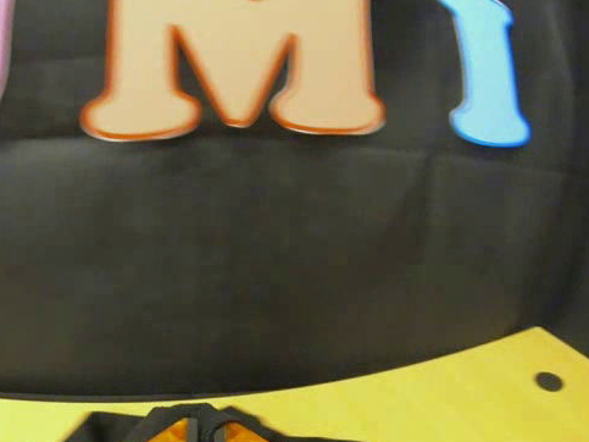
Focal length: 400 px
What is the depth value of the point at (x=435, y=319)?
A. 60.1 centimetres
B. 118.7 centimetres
A

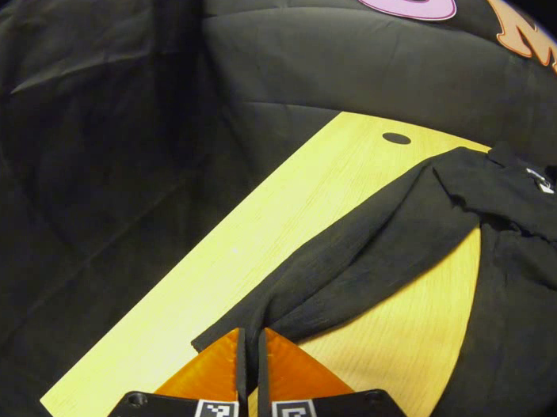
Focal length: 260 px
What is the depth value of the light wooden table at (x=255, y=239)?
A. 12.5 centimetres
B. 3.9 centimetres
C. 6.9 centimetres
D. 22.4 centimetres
D

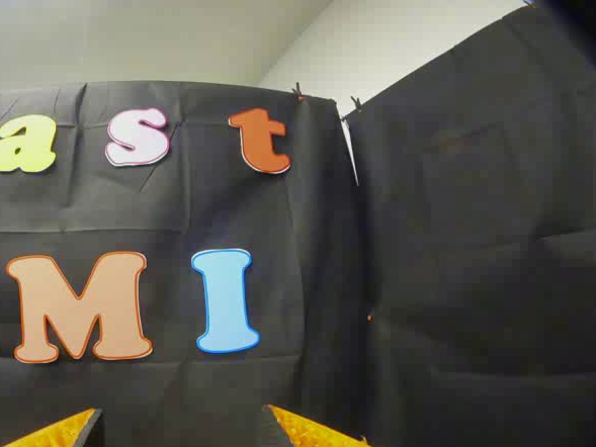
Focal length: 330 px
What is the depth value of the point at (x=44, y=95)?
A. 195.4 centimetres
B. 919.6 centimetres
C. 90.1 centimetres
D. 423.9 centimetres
C

